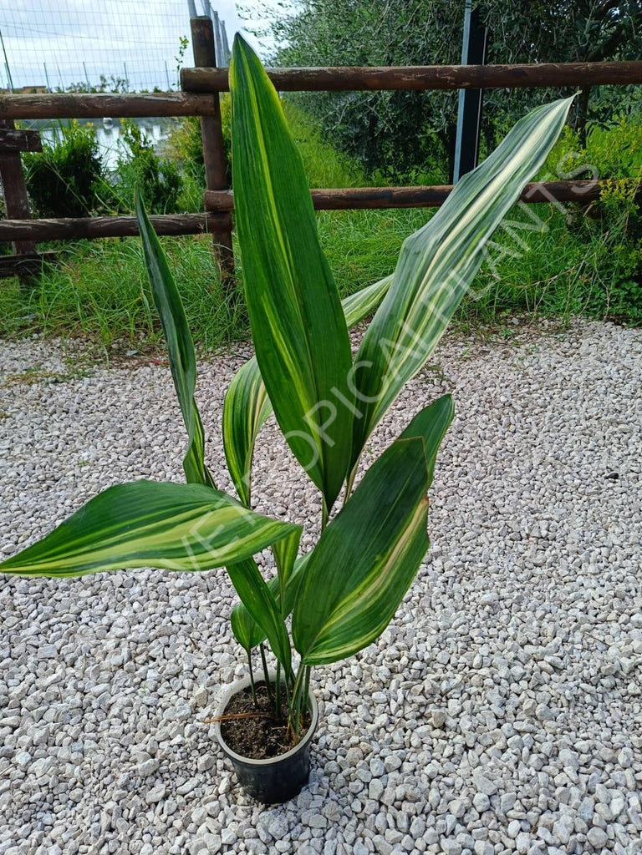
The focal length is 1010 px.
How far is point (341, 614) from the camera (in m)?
1.360
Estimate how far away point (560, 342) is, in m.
3.457
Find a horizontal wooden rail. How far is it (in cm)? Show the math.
Pixel: (420, 197)
Opposite edges: (208, 204), (633, 179)
Span in pixels = √((633 − 208)² + (204 − 179)²) = 426 px
Real span ≈ 157.3 cm
Depth = focal length × real span ÷ span in pixels = 1010 × 157.3 ÷ 426 = 372.9 cm
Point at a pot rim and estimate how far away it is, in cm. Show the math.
Pixel: (268, 759)
Opposite edges: (216, 716), (311, 738)
Span in pixels = √((311 − 216)² + (738 − 716)²) = 98 px
Real span ≈ 15.9 cm
Depth = focal length × real span ÷ span in pixels = 1010 × 15.9 ÷ 98 = 163.9 cm
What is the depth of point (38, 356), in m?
3.587
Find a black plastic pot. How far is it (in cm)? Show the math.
Pixel: (272, 769)
Opposite edges: (229, 688), (292, 797)
Span in pixels = √((292 − 229)² + (797 − 688)²) = 126 px
Real span ≈ 20.4 cm
Depth = focal length × real span ÷ span in pixels = 1010 × 20.4 ÷ 126 = 163.5 cm
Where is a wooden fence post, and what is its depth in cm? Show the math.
Pixel: (213, 149)
Opposite edges: (203, 15), (231, 290)
Span in pixels = √((231 − 203)² + (290 − 15)²) = 276 px
Real span ≈ 101.1 cm
Depth = focal length × real span ÷ span in pixels = 1010 × 101.1 ÷ 276 = 370.0 cm
